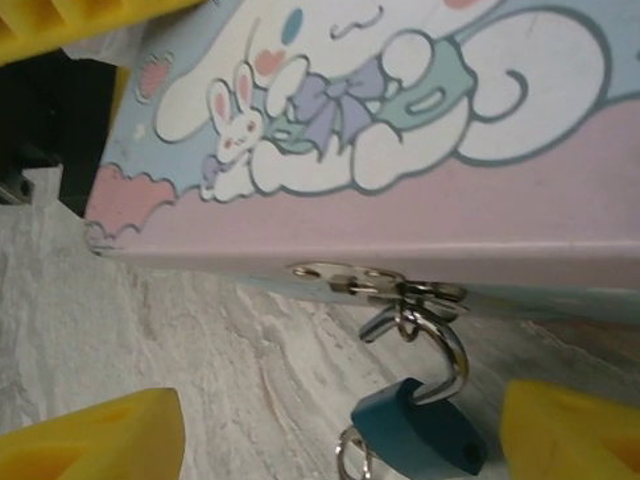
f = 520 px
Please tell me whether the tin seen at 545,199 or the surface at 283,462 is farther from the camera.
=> surface at 283,462
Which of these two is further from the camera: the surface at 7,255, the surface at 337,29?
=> surface at 7,255
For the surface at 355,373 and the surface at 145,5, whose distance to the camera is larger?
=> surface at 355,373
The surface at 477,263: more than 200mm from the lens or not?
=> nope
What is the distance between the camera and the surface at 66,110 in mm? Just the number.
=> 201
